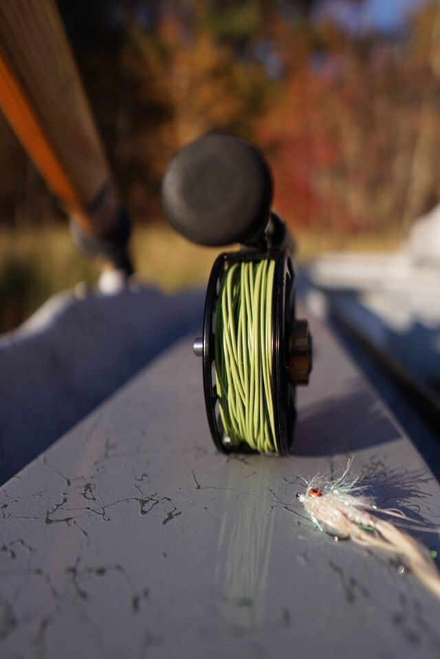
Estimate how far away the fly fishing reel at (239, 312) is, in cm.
27.3
